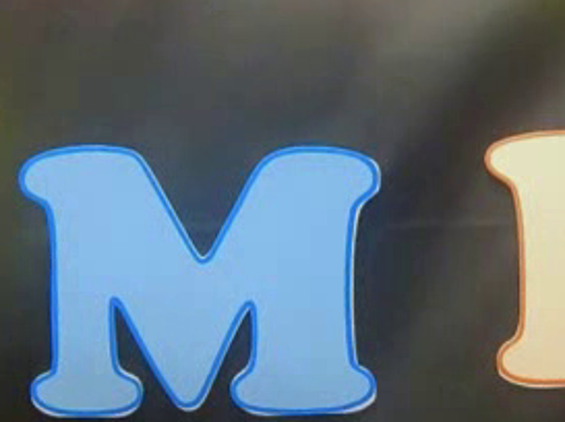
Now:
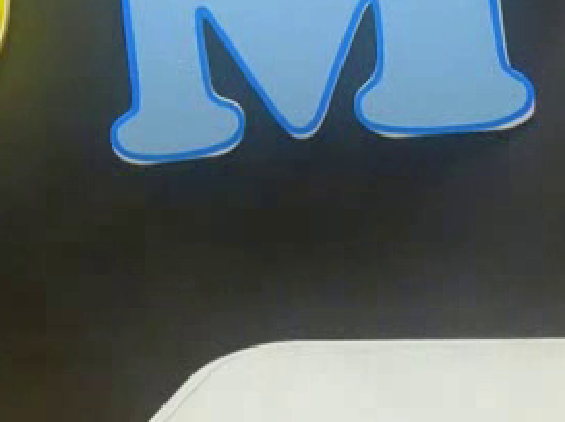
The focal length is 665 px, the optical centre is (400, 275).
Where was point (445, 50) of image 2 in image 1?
[307, 350]
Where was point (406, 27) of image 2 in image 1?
[277, 331]
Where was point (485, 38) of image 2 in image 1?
[339, 342]
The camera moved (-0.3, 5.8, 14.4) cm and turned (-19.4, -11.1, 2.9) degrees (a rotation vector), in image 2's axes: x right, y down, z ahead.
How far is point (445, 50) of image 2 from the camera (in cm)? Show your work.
In image 1: (307, 350)
Lens distortion: too large to triangulate
Depth ≈ 46.7 cm
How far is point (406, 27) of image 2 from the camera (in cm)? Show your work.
In image 1: (277, 331)
Lens distortion: too large to triangulate
Depth ≈ 46.3 cm
